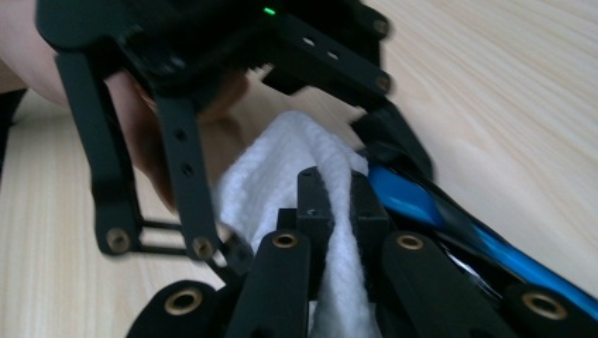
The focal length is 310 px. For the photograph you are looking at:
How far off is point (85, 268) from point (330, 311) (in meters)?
0.144

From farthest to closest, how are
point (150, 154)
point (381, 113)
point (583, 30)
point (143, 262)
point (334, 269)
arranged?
1. point (583, 30)
2. point (143, 262)
3. point (381, 113)
4. point (150, 154)
5. point (334, 269)

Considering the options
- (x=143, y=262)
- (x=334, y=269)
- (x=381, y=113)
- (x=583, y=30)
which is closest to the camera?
(x=334, y=269)

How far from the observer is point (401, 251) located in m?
0.065

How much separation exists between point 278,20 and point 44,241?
0.173 m

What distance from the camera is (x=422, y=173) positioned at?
11.9 cm

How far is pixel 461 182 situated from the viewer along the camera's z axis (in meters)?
0.143

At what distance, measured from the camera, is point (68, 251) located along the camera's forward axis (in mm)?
161

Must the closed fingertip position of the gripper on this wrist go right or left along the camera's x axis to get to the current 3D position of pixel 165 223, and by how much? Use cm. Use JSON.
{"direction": "left", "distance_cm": 4.8}

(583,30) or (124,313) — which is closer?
(124,313)

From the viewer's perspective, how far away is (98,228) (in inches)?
3.15

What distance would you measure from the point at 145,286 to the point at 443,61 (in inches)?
8.09

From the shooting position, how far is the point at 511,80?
16.9cm

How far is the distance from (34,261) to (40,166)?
0.071 m

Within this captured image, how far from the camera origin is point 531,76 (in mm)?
168

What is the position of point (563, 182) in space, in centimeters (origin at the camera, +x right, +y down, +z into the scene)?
(11.7, 0.6, 13.4)

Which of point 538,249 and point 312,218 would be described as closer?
point 312,218

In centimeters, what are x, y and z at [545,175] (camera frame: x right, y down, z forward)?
(11.1, 0.3, 13.7)

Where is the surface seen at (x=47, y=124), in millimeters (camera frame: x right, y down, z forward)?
(-185, -33, 224)

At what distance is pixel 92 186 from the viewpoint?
0.258 ft

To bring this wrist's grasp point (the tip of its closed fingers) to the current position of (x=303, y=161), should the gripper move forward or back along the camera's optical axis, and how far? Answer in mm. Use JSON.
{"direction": "back", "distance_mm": 20}

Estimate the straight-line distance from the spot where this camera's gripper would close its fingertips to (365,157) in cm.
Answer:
2.4

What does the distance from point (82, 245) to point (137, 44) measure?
12.9 cm

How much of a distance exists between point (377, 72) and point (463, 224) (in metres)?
0.062

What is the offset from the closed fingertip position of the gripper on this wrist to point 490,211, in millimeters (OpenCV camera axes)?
(75, 12, 20)

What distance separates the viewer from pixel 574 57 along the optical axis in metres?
0.170

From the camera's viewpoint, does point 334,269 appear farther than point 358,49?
No
